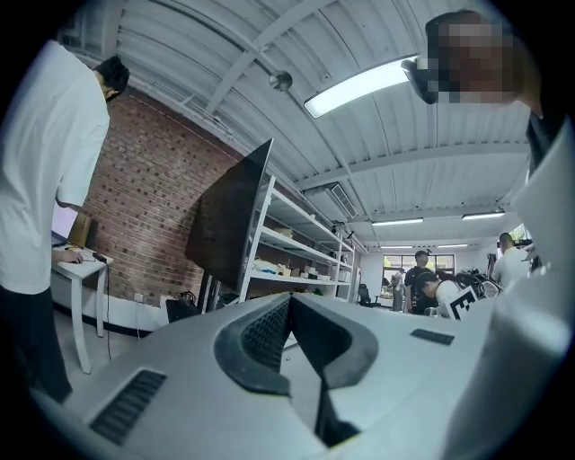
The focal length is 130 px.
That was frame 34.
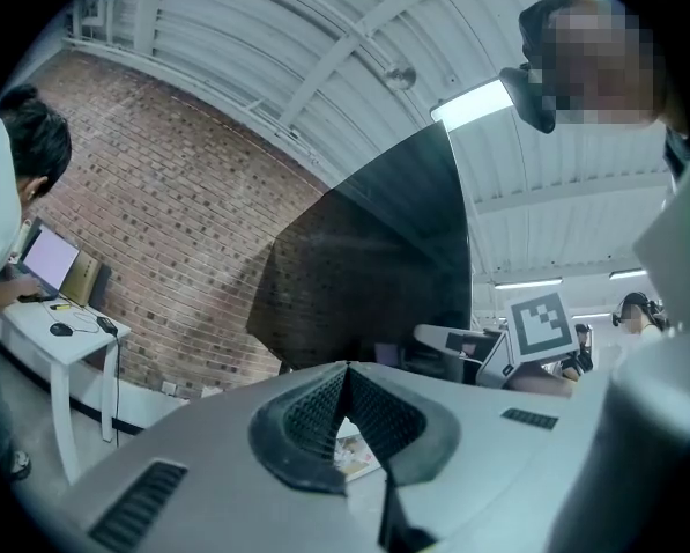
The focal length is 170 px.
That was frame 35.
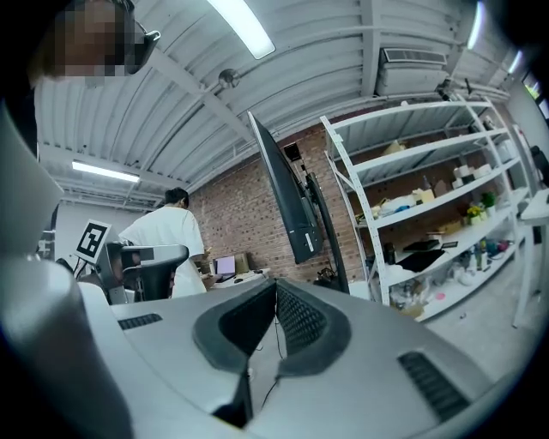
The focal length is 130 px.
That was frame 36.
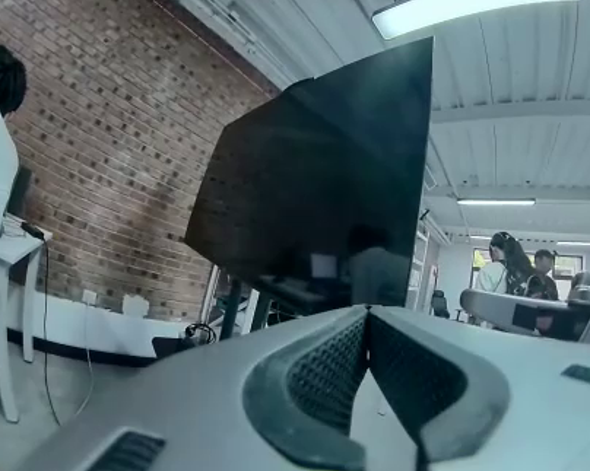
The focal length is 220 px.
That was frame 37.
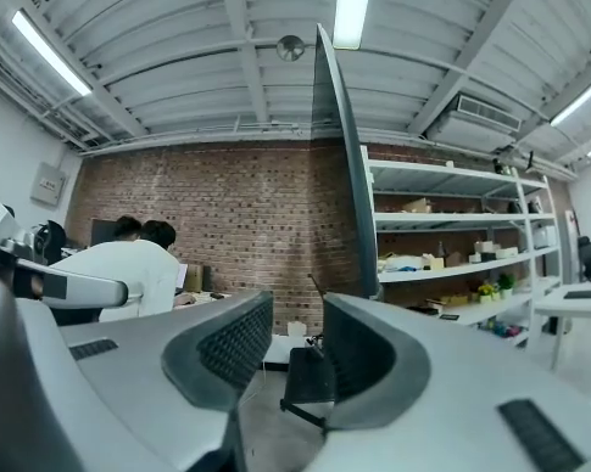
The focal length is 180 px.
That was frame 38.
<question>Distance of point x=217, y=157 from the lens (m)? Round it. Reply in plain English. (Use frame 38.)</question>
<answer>I'd say 2.0 m.</answer>
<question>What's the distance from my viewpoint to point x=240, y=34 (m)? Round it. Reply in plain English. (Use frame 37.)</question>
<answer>I'd say 1.4 m.</answer>
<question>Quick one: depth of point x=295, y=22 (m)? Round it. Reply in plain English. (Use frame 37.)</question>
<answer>Point x=295, y=22 sits about 1.4 m away.</answer>
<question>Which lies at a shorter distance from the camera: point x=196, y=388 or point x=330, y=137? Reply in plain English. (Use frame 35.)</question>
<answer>point x=196, y=388</answer>
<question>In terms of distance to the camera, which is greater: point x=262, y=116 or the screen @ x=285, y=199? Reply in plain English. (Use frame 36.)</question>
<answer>Point x=262, y=116 is further away.</answer>
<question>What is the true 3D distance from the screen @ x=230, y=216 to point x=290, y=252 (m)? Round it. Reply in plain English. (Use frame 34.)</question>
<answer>Close to 1.8 m.</answer>
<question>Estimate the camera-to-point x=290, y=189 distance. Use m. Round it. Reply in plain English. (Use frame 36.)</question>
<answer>I'd say 0.5 m.</answer>
